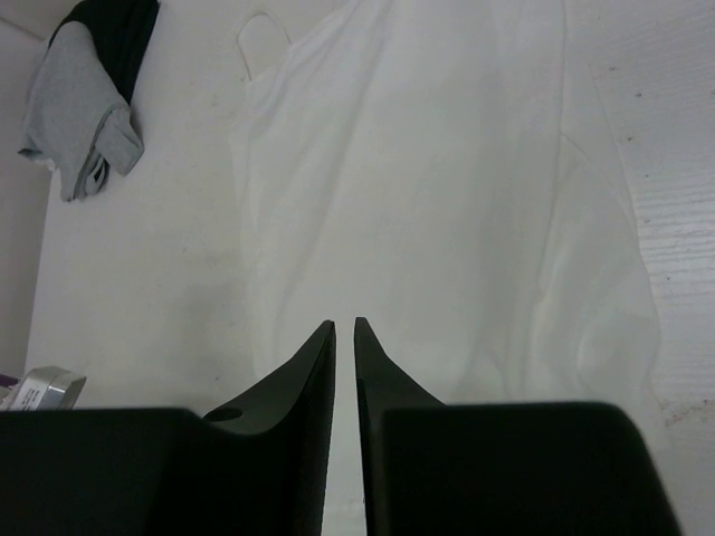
Between point [105, 505] and point [525, 285], how far is it?
Options: 0.42 m | 0.24 m
0.24 m

Estimate depth: point [525, 285].
Options: 0.11 m | 0.02 m | 0.24 m | 0.05 m
0.24 m

In this picture, how far from the camera is point [212, 173]?
Options: 0.11 m | 0.22 m | 0.43 m
0.43 m

What's the z-distance of point [162, 154] from the camera?
Options: 1.04 m | 2.23 m | 0.49 m
0.49 m

How far off is point [162, 154] from point [391, 123]?
Options: 0.13 m | 0.20 m | 0.47 m | 0.30 m
0.30 m

Can you tell how far point [568, 105] is from the camera?
Options: 0.12 m | 0.24 m
0.24 m

which of point [209, 375] and point [105, 505] does the camera see from farther away
Options: point [209, 375] | point [105, 505]
point [209, 375]

Quick sanity check: point [391, 123] more than 0.15 m out from the camera?
Options: Yes | No
Yes

